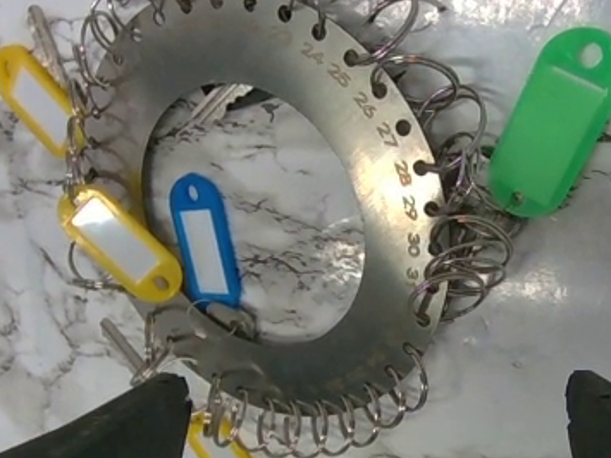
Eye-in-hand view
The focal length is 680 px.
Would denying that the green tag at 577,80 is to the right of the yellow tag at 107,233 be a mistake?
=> yes
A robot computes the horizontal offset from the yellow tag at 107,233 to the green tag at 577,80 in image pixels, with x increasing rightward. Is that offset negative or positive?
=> positive
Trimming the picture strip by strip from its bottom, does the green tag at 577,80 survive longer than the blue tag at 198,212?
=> yes
